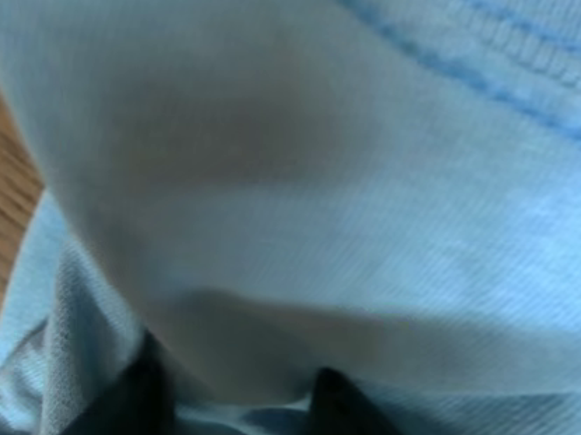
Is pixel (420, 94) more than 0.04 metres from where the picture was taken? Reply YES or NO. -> YES
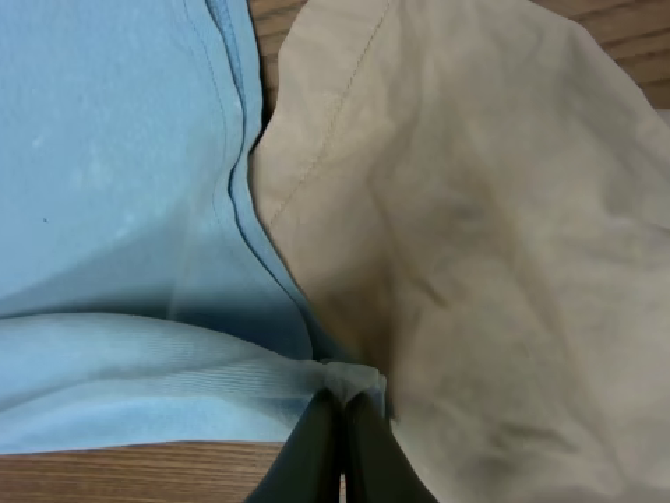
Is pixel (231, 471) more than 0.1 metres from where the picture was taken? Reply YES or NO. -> YES
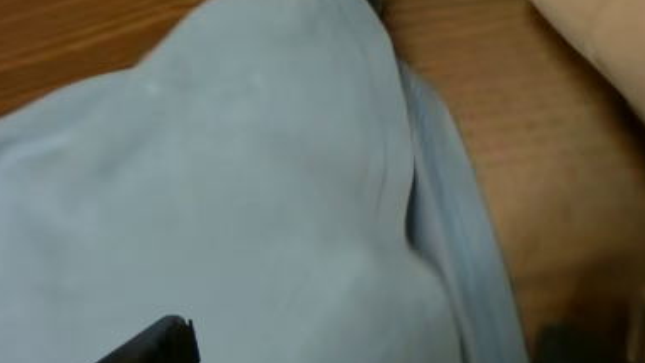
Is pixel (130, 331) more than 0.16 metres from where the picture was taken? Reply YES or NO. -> YES
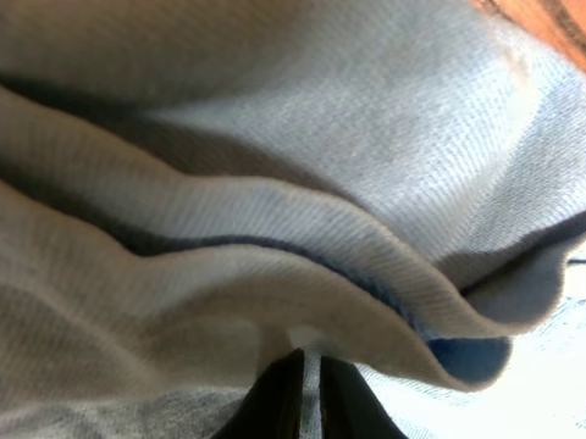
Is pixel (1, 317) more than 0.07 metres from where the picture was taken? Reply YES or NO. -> YES
